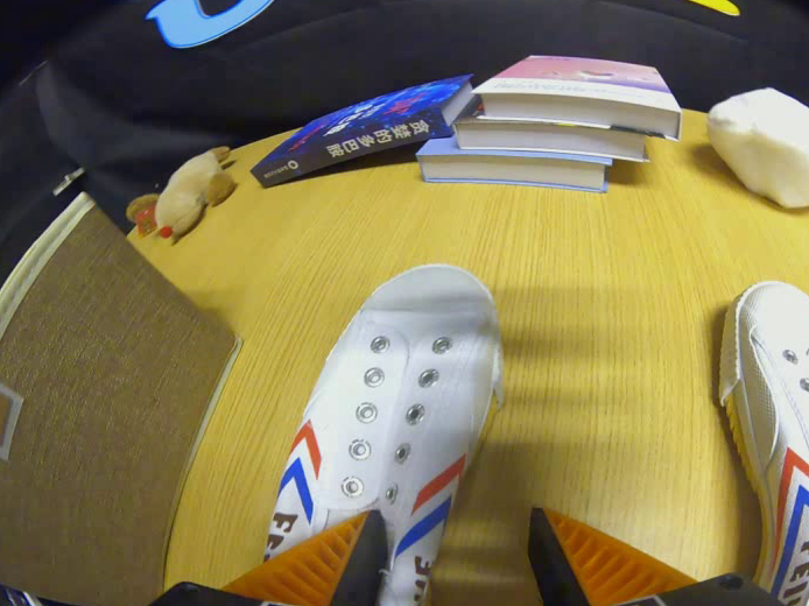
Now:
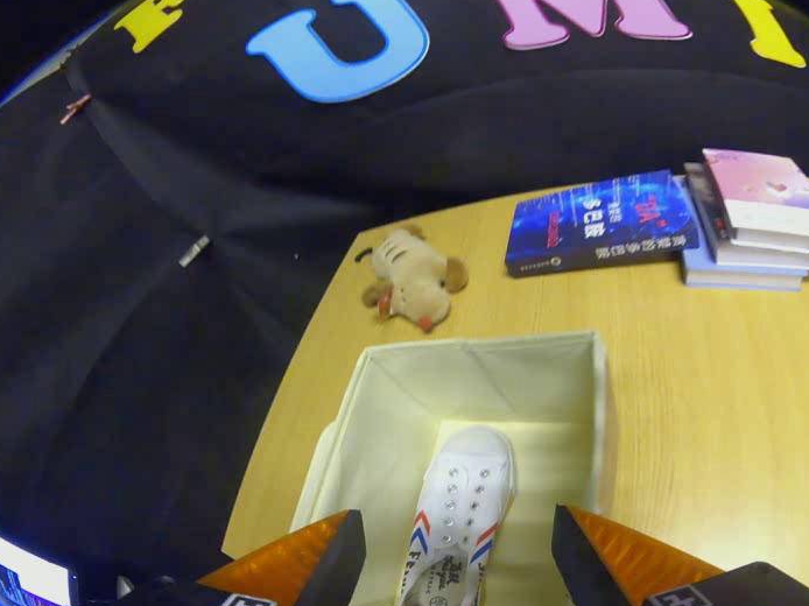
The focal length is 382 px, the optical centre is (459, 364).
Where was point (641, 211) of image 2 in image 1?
[397, 105]
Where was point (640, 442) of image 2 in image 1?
[253, 364]
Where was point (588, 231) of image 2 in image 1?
[331, 130]
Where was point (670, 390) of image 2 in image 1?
[318, 301]
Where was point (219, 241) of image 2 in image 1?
[93, 173]
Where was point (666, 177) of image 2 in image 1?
[461, 79]
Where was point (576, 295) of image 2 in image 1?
[301, 198]
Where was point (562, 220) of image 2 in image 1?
[324, 126]
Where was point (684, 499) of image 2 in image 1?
[270, 452]
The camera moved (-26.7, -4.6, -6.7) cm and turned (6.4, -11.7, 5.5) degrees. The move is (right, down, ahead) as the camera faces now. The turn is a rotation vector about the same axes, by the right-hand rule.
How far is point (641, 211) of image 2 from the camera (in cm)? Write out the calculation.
Match in image 1: (397, 105)
Lens distortion: too large to triangulate
Depth by eye ≈ 43.0 cm
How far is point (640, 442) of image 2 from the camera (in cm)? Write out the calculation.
Match in image 1: (253, 364)
Lens distortion: too large to triangulate
Depth by eye ≈ 33.5 cm
